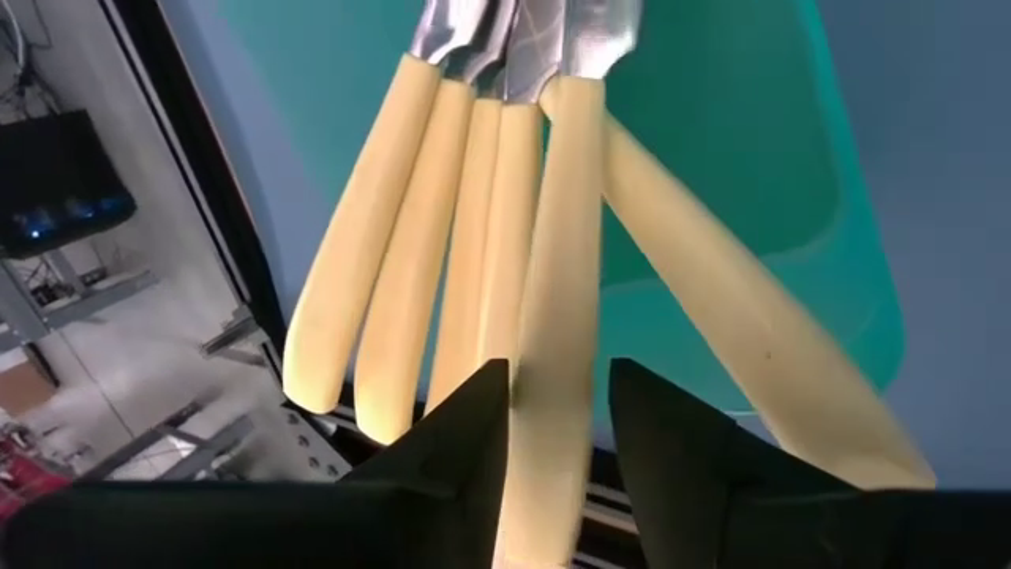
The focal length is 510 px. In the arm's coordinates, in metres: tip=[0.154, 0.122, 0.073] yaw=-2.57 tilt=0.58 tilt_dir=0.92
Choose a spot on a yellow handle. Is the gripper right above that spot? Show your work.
Yellow handle: at (545, 402)
Where the gripper would land: (557, 379)
Error right in the image: about 0.003 m
Error up in the image: about 0.005 m (measured in the arm's xy plane; from this camera angle, the point appears below the landing spot)
Image right, in the arm's axes = (cos(yaw), sin(yaw)) = (cos(-2.57), sin(-2.57)) = (-0.841, -0.541)
Image up, in the arm's axes = (-sin(yaw), cos(yaw)) = (0.541, -0.841)
Move = error right * image right + error up * image up = 0.003 * (-0.841, -0.541) + 0.005 * (0.541, -0.841) = (0.000, -0.006) m
Target = tip + move = (0.154, 0.122) + (0.000, -0.006) = (0.154, 0.116) m
Distance to move = sqrt(0.000^2 + (-0.006)^2) = 0.006 m
Lined up (within 0.02 m)? 0.006 < 0.02, so yes
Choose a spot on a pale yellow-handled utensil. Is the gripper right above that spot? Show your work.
Pale yellow-handled utensil: at (553, 318)
Where the gripper would land: (557, 379)
Error right in the image: about -0.001 m
Error up in the image: about 0.017 m
Image right, in the arm's axes = (cos(yaw), sin(yaw)) = (cos(-2.57), sin(-2.57)) = (-0.841, -0.541)
Image up, in the arm's axes = (-sin(yaw), cos(yaw)) = (0.541, -0.841)
Move = error right * image right + error up * image up = -0.001 * (-0.841, -0.541) + 0.017 * (0.541, -0.841) = (0.010, -0.014) m
Target = tip + move = (0.154, 0.122) + (0.010, -0.014) = (0.164, 0.108) m
Distance to move = sqrt(0.010^2 + (-0.014)^2) = 0.017 m
Lined up (within 0.02 m)? 0.017 < 0.02, so yes
